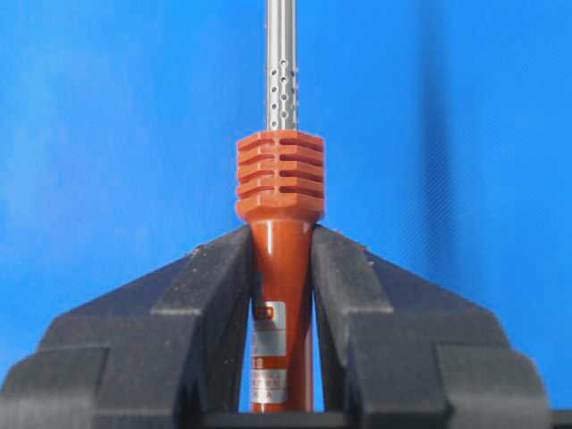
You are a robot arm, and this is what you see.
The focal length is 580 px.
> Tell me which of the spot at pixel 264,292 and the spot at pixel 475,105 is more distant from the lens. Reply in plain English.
Of the spot at pixel 264,292 and the spot at pixel 475,105, the more remote from the camera is the spot at pixel 475,105.
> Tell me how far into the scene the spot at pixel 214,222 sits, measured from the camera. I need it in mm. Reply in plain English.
The image puts the spot at pixel 214,222 at a depth of 232 millimeters.
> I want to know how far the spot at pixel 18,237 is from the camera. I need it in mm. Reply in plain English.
The camera depth at the spot at pixel 18,237 is 245 millimeters.
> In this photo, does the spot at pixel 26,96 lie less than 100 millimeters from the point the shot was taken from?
no
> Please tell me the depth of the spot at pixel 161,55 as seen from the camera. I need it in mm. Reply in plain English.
From the viewpoint of this photo, the spot at pixel 161,55 is 254 millimeters away.
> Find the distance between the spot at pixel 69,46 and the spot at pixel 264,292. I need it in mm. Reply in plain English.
Taking depth into account, the spot at pixel 69,46 and the spot at pixel 264,292 are 178 millimeters apart.
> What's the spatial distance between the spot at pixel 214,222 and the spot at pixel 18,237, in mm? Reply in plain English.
The distance of the spot at pixel 214,222 from the spot at pixel 18,237 is about 86 millimeters.
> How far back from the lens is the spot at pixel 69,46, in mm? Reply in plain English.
The spot at pixel 69,46 lies at roughly 264 millimeters from the camera.
